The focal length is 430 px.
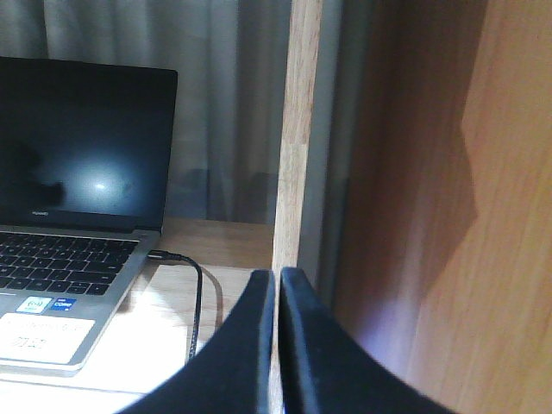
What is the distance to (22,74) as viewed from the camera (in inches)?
22.10

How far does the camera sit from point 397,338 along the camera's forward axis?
1.665 ft

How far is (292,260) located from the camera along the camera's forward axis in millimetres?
269

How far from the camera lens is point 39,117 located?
1.814 ft

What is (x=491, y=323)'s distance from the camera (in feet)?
1.035

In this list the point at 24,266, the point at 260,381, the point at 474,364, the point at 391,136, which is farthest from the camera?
the point at 391,136

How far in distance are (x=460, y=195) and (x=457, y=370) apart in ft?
0.480

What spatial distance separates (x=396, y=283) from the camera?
0.508m

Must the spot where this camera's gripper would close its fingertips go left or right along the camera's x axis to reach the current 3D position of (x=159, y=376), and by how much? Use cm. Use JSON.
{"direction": "left", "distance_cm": 9.5}

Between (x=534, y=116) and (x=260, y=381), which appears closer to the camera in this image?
(x=260, y=381)

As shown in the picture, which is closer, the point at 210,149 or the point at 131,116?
the point at 131,116

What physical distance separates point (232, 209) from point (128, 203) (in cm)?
19.7

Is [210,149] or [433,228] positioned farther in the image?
[210,149]

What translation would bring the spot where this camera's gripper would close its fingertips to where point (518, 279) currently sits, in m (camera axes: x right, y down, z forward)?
(0.161, 0.029, 0.167)

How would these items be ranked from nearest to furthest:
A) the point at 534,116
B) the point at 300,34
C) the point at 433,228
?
the point at 300,34 → the point at 534,116 → the point at 433,228

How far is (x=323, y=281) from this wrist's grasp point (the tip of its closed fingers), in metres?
0.671

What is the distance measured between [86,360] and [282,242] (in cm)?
19.6

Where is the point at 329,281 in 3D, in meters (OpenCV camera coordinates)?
(0.095, 0.163, 0.779)

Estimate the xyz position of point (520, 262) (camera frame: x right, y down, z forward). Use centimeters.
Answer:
(16.2, 4.7, 28.7)

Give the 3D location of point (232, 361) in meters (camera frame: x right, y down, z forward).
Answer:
(-0.008, 0.029, 0.073)

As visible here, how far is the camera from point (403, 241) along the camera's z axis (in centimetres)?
48.3

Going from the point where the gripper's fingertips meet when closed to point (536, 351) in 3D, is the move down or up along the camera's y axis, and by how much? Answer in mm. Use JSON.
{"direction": "down", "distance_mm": 72}

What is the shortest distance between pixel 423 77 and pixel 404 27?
4.52 inches

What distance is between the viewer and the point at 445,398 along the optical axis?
0.371m

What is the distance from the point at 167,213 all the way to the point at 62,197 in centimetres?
16.9

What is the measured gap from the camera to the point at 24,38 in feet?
2.002

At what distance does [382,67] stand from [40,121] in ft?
1.490
